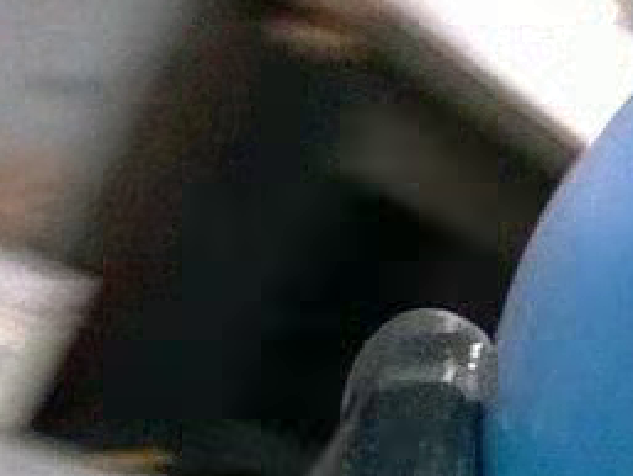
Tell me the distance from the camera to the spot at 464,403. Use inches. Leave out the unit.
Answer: 2.9
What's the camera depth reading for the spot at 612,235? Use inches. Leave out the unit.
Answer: 2.4
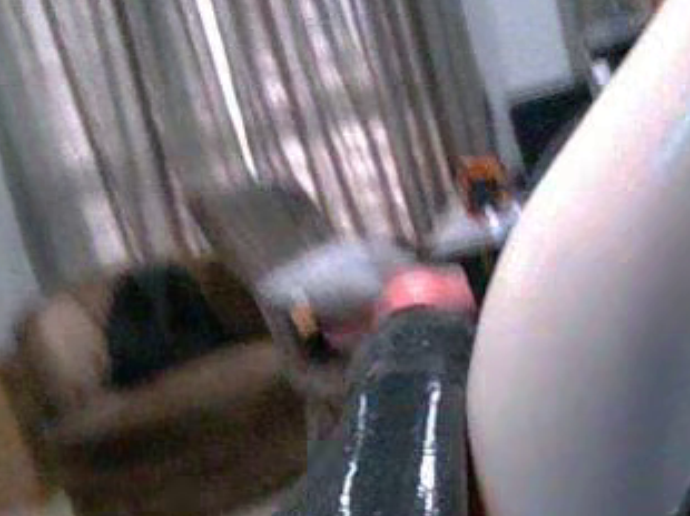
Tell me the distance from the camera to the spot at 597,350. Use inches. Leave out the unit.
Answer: 2.5
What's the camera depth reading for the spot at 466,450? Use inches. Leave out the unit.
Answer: 2.7
